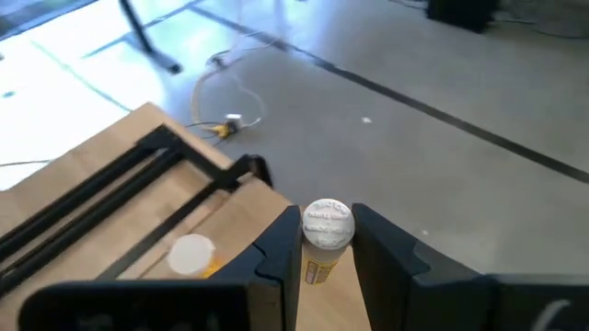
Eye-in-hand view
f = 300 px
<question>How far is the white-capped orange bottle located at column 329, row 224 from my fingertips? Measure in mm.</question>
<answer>15 mm, roughly.</answer>
